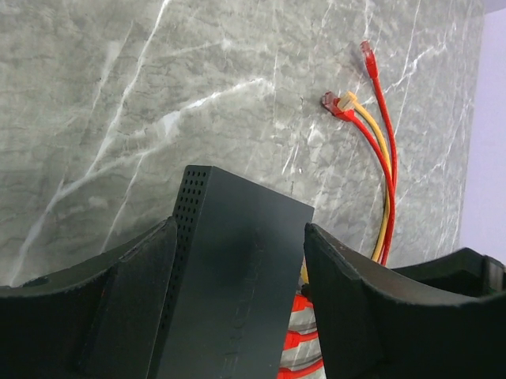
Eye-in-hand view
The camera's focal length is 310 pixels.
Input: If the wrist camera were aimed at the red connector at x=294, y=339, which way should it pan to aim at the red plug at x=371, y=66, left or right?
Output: right
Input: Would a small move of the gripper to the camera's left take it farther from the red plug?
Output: yes
